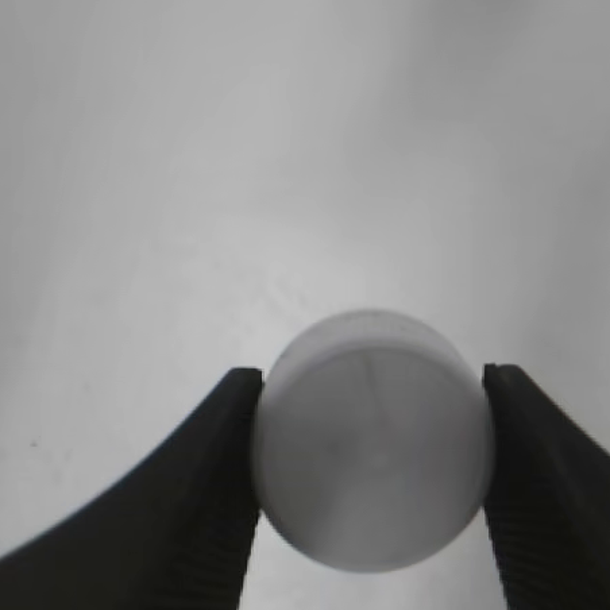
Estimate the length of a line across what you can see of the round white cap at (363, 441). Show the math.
True size ≈ 3.8 cm
Opposite edges: (253, 441), (491, 441)
Apparent size = 491 - 253 = 238 px
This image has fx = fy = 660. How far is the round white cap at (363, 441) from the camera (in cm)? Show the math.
Distance = focal length · true size / apparent size = 660 · 3.8 / 238 = 10.5 cm
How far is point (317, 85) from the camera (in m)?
0.269
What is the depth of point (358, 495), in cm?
10.3
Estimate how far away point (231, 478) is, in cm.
9.3
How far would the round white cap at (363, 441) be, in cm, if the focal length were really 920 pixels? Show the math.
Distance = focal length · true size / apparent size = 920 · 3.8 / 238 = 14.7 cm
